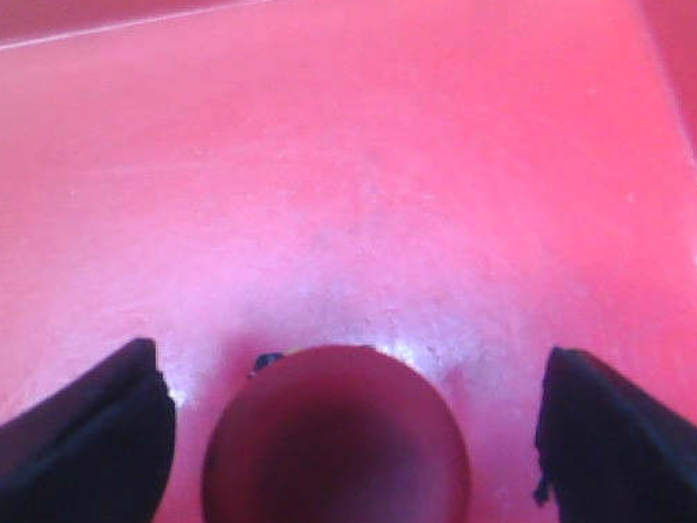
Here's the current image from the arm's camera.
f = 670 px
Find out if pixel <593, 511> is farther than 4 cm from the camera
A) No
B) Yes
Answer: B
how far between pixel <492, 408> and pixel <108, 113>
A) 12.7 cm
B) 20.2 cm
Answer: A
Depth of pixel <306, 106> from the viewer?
A) 18.5 cm
B) 38.9 cm
C) 81.8 cm
Answer: A
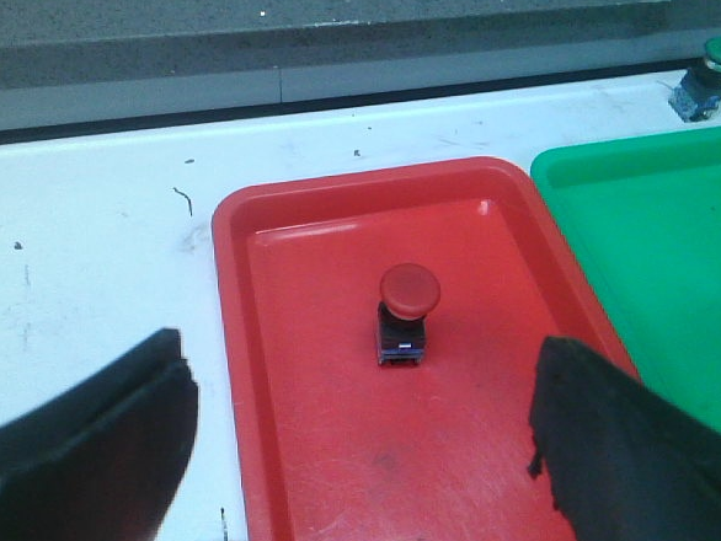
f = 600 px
Find out if pixel <572, 75> is farther than 100 cm from the camera
A) No
B) Yes
Answer: A
how far between pixel <32, 170> and pixel <572, 75>
A) 106.7 cm
B) 52.6 cm
Answer: B
Depth of pixel <464, 343> from the viewer?
A) 167.1 cm
B) 326.9 cm
C) 43.6 cm
D) 85.4 cm
Answer: C
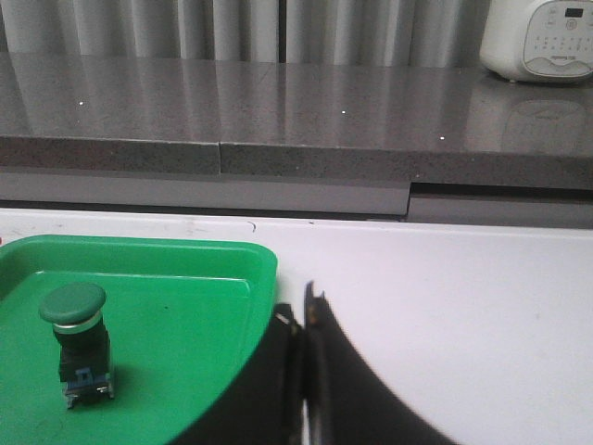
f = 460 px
Find out if pixel <206, 154> is farther than 80 cm from the camera
A) Yes
B) No
Answer: B
how far between pixel <206, 154> and pixel <15, 248>
A) 20.8 cm
B) 43.1 cm
Answer: A
Depth of pixel <285, 197> from the viewer?
A) 55.5 cm
B) 100.3 cm
Answer: A
